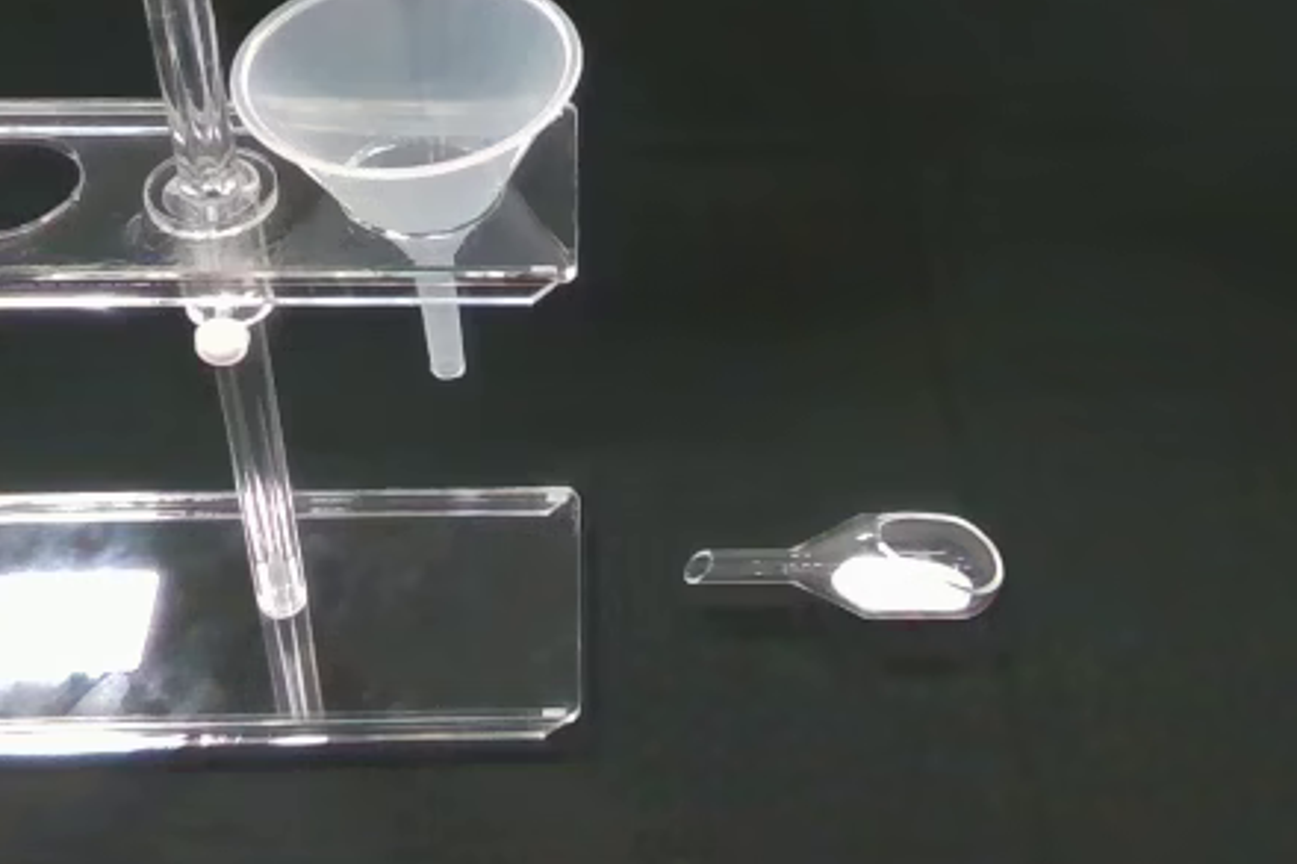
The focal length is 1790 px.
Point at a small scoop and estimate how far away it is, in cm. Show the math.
Location: (876, 567)
Endpoints: (685, 566), (1003, 566)
Apparent size = 1003 - 685 = 318 px
Physical size ~ 10.7 cm
Distance = focal length * physical size / apparent size = 1790 * 10.7 / 318 = 60.2 cm
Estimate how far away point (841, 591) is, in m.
0.60
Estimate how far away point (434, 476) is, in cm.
64.8
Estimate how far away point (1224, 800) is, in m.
0.56
